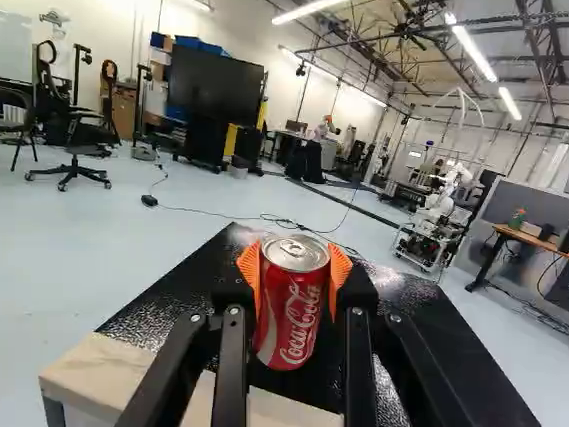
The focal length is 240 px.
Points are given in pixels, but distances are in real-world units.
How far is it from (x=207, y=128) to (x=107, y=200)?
2295 millimetres

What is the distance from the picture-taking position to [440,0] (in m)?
4.327

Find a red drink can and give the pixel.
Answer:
(294, 307)

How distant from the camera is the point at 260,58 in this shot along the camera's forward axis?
5.959 meters

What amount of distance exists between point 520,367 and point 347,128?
6.538 meters

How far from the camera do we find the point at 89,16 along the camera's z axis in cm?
415.8

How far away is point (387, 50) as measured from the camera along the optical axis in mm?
5979

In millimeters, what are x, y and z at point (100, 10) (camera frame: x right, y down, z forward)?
(-3211, -3545, 4203)

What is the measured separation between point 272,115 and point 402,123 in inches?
143.79

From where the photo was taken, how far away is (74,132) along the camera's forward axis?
211.8 centimetres

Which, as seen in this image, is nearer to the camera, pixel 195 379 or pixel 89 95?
pixel 195 379

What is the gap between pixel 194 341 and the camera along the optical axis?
11.3 centimetres

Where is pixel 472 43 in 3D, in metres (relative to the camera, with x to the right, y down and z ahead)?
(2.811, -2.549, 3.384)

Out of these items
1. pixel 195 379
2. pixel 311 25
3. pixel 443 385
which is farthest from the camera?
pixel 311 25

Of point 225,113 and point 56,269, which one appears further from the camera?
point 225,113

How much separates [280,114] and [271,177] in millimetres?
2600

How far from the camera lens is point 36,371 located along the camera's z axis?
0.836m

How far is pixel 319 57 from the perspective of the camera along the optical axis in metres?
6.494
